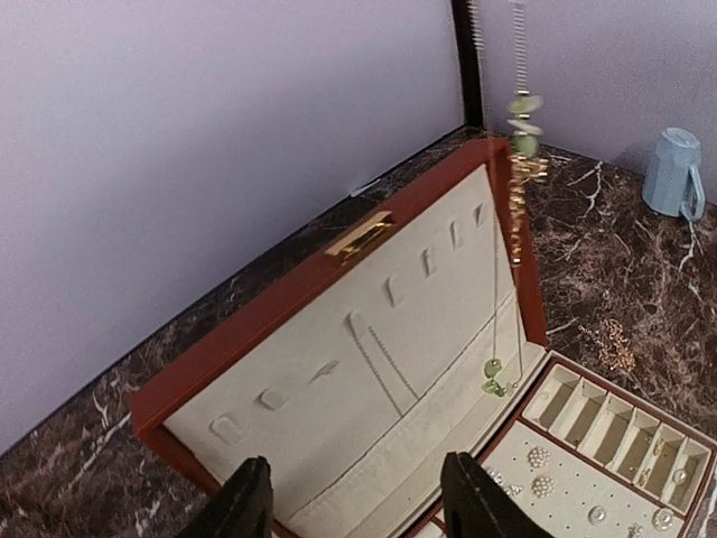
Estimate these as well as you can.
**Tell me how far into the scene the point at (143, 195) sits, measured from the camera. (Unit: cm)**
Somewhere near 43.5 cm.

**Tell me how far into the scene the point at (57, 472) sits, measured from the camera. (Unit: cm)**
Somewhere near 33.7 cm.

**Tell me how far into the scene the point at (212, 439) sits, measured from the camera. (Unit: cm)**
Somewhere near 14.2 cm.

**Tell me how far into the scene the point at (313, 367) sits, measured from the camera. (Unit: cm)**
Somewhere near 16.9 cm.

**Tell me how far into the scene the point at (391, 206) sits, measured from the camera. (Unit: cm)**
Somewhere near 17.6 cm.

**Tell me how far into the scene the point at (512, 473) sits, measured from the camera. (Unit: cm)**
Somewhere near 21.0 cm.

